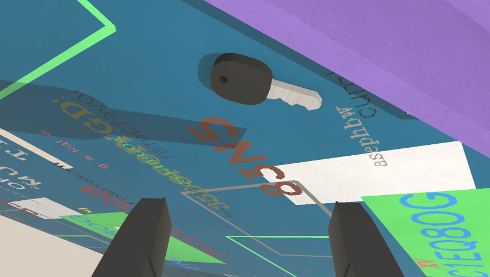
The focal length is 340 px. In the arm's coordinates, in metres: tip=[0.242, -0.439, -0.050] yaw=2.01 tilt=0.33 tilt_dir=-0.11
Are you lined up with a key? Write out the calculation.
Key: at (255, 83)
Going straight down, the gripper lands at: (267, 127)
Error right in the image ≈ -0.005 m
Error up in the image ≈ 0.031 m
Image right, in the arm's axes = (cos(yaw), sin(yaw)) = (cos(2.01), sin(2.01)) = (-0.425, 0.905)
Image up, in the arm's axes = (-sin(yaw), cos(yaw)) = (-0.905, -0.425)
Move = error right × image right + error up × image up = -0.005 × (-0.425, 0.905) + 0.031 × (-0.905, -0.425) = (-0.026, -0.018) m
Goal = tip + move = (0.242, -0.439) + (-0.026, -0.018) = (0.216, -0.457) m
Length of the move = √((-0.026)² + (-0.018)²) = 0.032 m
Lined up (within 0.02 m)? 0.032 ≥ 0.02, so no
